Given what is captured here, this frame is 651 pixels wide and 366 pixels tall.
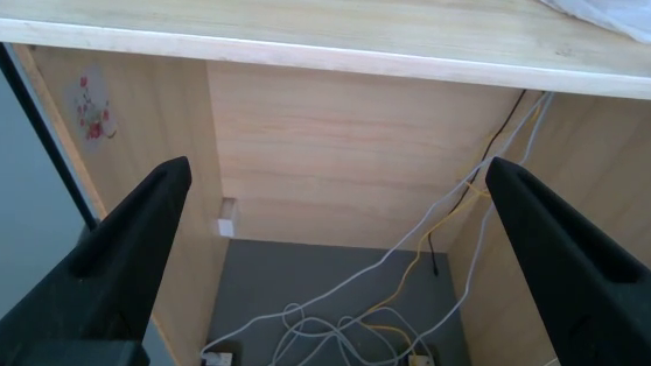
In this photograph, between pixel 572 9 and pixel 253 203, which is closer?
pixel 572 9

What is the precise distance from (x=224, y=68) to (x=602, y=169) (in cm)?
76.4

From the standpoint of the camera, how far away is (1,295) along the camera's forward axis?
1.03m

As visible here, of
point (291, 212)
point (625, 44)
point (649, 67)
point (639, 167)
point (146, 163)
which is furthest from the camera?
point (291, 212)

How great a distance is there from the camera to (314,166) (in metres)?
1.05

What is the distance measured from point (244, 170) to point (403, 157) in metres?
0.43

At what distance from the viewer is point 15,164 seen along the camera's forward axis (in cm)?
111.2

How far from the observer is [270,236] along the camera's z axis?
4.205 ft

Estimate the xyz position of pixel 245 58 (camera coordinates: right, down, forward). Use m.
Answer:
(-0.057, -0.088, 0.276)

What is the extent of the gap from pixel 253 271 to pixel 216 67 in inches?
25.62

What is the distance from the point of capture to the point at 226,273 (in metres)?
1.20

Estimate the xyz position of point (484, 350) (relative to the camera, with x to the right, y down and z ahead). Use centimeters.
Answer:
(42.4, 44.8, 105.5)

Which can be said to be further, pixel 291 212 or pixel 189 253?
pixel 291 212

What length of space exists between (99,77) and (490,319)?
1.04 metres

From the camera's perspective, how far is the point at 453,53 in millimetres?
293

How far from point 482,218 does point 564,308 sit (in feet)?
3.57

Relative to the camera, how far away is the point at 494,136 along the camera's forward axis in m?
0.98

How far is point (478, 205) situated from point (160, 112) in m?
0.89

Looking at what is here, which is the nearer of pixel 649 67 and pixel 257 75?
pixel 649 67

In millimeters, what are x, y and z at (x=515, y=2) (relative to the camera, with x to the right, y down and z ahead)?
(191, -182, 399)

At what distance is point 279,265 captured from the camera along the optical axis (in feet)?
4.08

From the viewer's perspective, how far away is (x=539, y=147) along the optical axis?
885 millimetres

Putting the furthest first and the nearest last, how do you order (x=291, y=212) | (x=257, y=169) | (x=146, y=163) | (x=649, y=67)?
(x=291, y=212) → (x=257, y=169) → (x=146, y=163) → (x=649, y=67)
